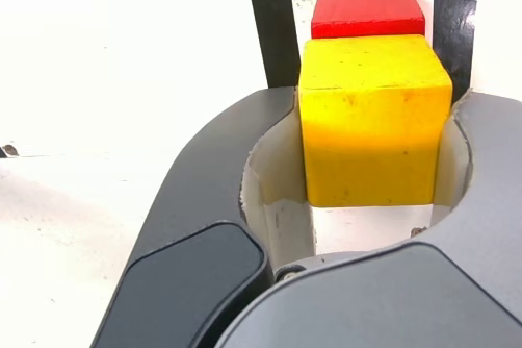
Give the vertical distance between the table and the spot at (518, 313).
roughly 148mm
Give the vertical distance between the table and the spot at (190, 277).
roughly 140mm
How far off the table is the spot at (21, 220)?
roughly 0mm
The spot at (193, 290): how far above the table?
roughly 143mm
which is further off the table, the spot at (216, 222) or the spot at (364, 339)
the spot at (364, 339)
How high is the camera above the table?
roughly 182mm
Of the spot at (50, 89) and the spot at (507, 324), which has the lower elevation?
the spot at (50, 89)
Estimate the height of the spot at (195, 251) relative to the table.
roughly 135mm
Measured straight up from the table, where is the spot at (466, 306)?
roughly 147mm
